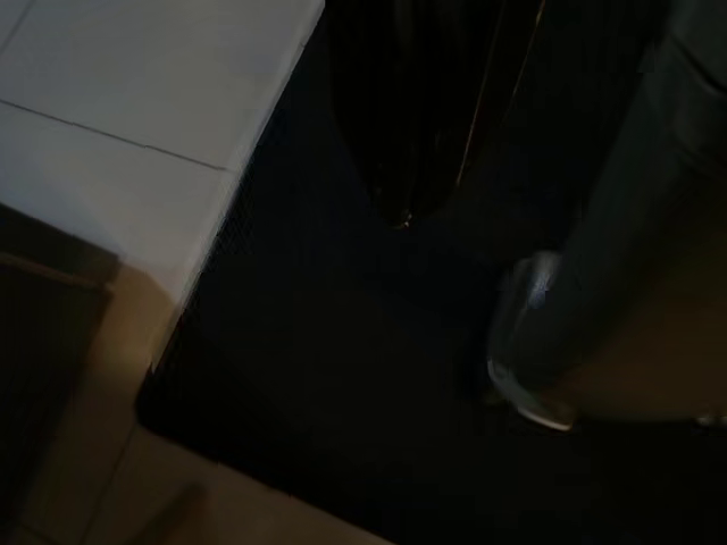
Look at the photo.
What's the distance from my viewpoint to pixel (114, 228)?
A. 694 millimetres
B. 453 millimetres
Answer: A. 694 millimetres
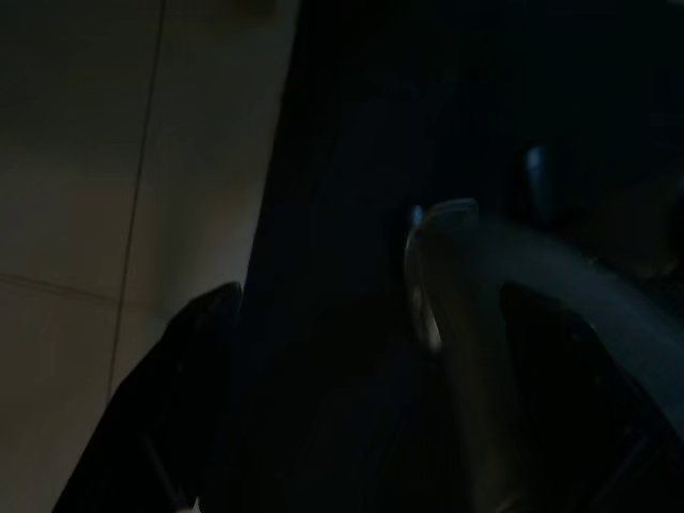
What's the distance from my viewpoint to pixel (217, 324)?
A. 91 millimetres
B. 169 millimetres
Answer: A. 91 millimetres
